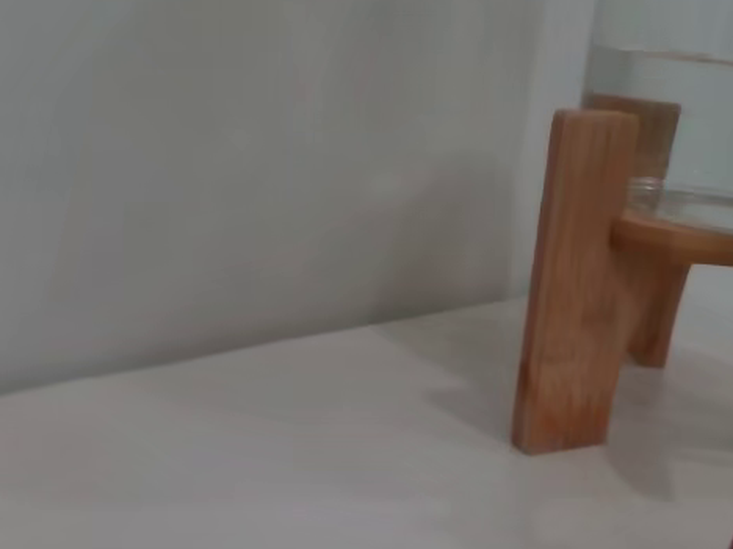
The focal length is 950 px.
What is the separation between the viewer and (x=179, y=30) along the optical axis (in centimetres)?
41.9

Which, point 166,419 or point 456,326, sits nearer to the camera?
point 166,419

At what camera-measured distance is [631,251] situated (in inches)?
14.75

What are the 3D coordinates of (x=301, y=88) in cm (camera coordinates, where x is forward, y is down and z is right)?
(46.7, -9.1, -3.2)

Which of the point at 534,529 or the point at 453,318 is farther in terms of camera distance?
the point at 453,318

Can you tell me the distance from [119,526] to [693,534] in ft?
0.66

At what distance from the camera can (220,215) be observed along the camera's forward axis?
0.46 meters

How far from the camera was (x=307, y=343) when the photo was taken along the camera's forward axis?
1.621 feet

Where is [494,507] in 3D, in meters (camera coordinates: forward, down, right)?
(0.349, 0.086, 0.047)

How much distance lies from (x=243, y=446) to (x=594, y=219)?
0.16 metres

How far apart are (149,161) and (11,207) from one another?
62 mm

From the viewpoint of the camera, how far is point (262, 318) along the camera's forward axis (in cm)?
49.4

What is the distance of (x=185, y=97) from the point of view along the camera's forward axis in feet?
1.41

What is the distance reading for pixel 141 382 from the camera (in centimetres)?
42.8

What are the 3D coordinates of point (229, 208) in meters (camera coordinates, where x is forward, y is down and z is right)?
(0.462, -0.032, -0.066)

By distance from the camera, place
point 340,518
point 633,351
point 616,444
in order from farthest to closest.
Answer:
point 633,351 → point 616,444 → point 340,518

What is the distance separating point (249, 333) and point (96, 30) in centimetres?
17.0

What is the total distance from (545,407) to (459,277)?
0.646 feet

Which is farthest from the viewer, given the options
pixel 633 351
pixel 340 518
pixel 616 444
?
pixel 633 351

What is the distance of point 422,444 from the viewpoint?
392 mm

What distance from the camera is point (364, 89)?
0.49m

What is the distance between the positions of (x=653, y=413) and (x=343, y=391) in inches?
5.74

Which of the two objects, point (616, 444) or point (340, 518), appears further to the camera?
point (616, 444)
